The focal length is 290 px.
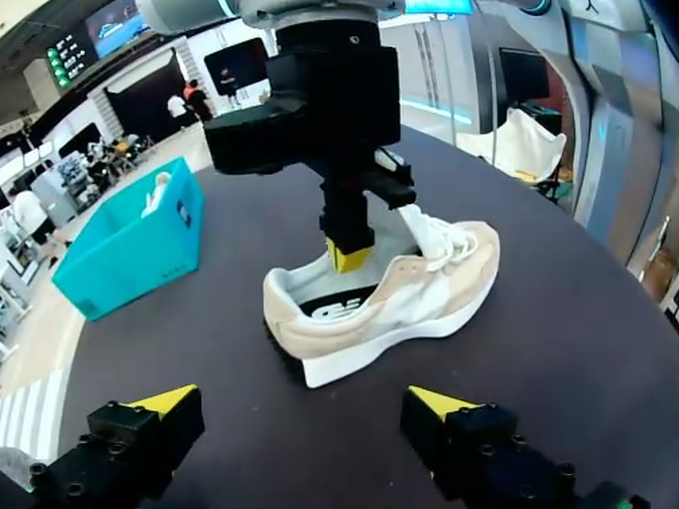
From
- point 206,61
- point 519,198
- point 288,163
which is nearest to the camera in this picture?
point 288,163

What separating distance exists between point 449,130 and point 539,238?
9.825ft

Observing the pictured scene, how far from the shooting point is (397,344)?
0.959 feet

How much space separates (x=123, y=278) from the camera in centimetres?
41.1

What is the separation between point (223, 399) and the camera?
10.71 inches

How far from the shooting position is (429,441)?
7.7 cm

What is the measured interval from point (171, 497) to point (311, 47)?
15.81 inches

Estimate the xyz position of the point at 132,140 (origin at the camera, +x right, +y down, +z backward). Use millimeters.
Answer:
(-4756, -2911, -5058)

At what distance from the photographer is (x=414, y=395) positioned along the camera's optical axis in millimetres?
93

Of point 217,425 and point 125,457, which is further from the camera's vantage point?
point 217,425

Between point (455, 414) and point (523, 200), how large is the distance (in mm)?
502

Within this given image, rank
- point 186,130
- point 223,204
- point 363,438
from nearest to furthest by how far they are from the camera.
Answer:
point 363,438 < point 223,204 < point 186,130

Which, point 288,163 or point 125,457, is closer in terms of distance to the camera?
point 125,457

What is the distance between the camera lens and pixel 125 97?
4637mm

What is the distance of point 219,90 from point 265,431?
7839 millimetres

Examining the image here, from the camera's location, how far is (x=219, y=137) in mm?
126

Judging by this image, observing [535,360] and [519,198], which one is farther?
[519,198]

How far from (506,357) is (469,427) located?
0.242 metres

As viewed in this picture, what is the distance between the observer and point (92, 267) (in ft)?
1.207

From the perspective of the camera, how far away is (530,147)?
1.221 metres

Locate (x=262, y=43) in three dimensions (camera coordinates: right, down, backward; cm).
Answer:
(-168.9, -543.3, -557.0)

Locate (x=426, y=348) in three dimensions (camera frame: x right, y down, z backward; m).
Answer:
(0.095, 0.097, -0.281)

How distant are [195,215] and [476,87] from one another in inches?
75.89
